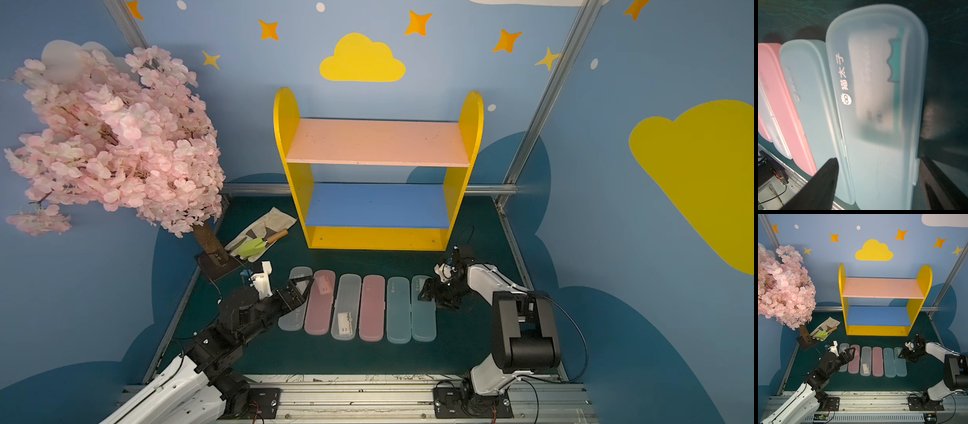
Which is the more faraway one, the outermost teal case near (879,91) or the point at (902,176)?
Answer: point at (902,176)
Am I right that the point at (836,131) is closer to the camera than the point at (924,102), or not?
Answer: No
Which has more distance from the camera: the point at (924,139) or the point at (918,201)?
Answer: point at (918,201)
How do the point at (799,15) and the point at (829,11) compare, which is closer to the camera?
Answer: point at (829,11)
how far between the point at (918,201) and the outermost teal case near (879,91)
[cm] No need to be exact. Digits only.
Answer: 12
